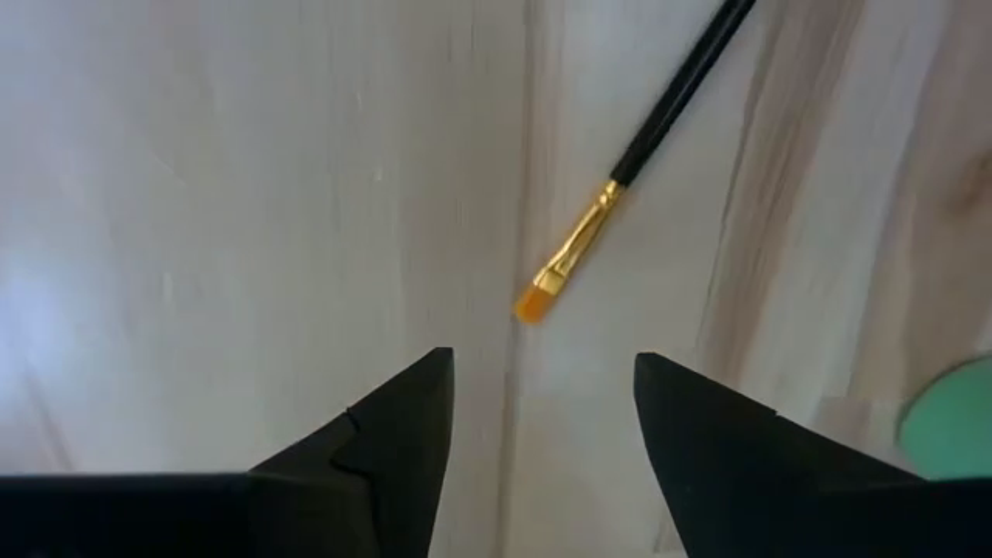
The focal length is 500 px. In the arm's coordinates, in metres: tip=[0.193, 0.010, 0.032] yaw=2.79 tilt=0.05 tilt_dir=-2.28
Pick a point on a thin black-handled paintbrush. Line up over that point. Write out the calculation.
Thin black-handled paintbrush: at (549, 281)
Going straight down, the gripper lands at: (533, 309)
Offset right in the picture ≈ 0.004 m
Offset up in the picture ≈ 0.009 m
Picture right, in the arm's axes = (cos(yaw), sin(yaw)) = (cos(2.79), sin(2.79)) = (-0.939, 0.344)
Picture up, in the arm's axes = (-sin(yaw), cos(yaw)) = (-0.344, -0.939)
Move = offset right × picture right + offset up × picture up = 0.004 × (-0.939, 0.344) + 0.009 × (-0.344, -0.939) = (-0.007, -0.007) m
Target = tip + move = (0.193, 0.010) + (-0.007, -0.007) = (0.186, 0.003) m
Length of the move = √((-0.007)² + (-0.007)²) = 0.010 m
Lined up to begin with (within 0.02 m)? 0.010 < 0.02, so yes
